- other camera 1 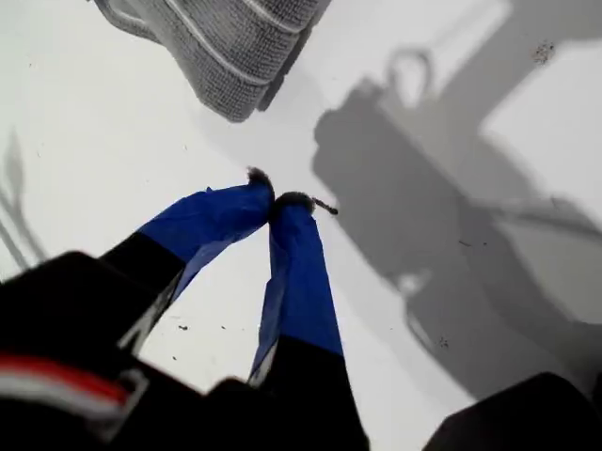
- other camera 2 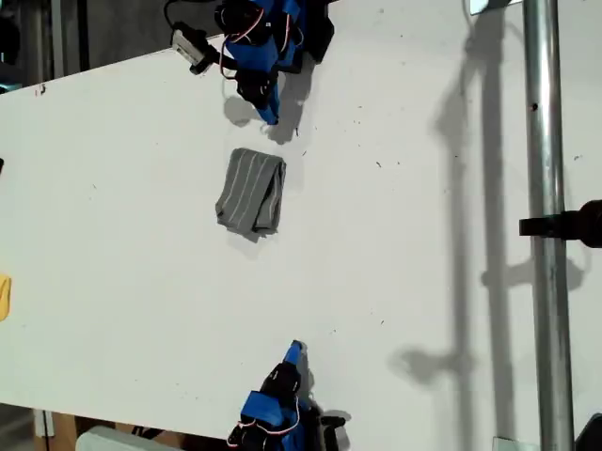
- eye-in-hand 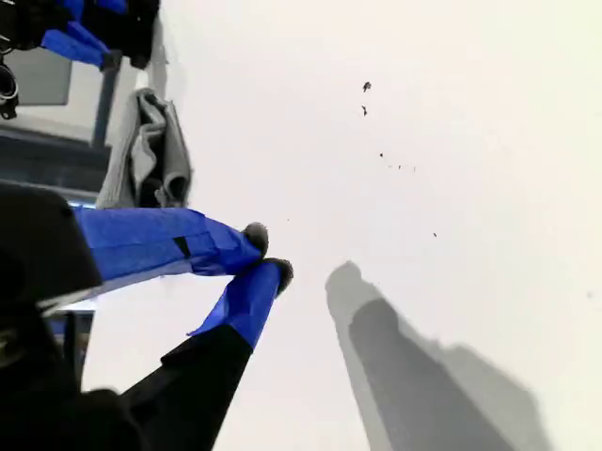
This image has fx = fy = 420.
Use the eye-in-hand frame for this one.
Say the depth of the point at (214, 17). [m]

About 0.290 meters from the camera.

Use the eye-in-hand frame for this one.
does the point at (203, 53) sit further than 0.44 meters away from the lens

no

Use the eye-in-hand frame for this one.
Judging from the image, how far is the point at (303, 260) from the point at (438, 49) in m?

Somewhere around 0.087 meters.

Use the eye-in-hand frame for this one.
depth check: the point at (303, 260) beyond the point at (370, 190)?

yes

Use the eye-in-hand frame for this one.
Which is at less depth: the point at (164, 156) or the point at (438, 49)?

The point at (438, 49) is closer to the camera.

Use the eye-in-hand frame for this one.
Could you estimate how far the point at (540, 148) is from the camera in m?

Maybe 0.095 meters.

